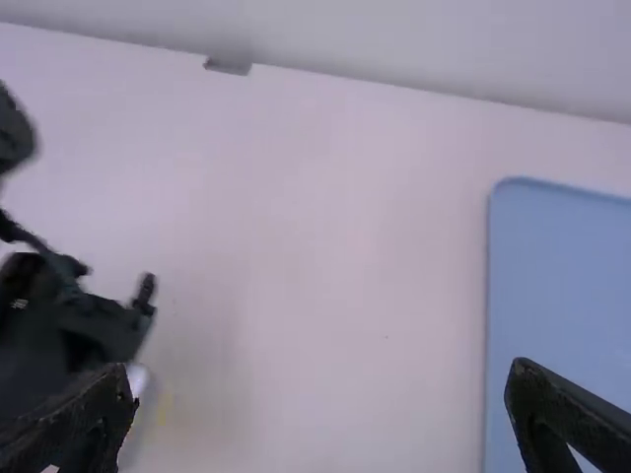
Using depth, how far is pixel (536, 57) from pixel (154, 406) in m? Tell me briefly.
Answer: Roughly 0.561 metres in a straight line.
Compared with pixel (538, 24), is pixel (154, 406) closer to the camera? Return a boolean.
Answer: true
How far is pixel (120, 110) located from pixel (418, 445) in m? Tell me briefly.
Answer: ~0.495 metres
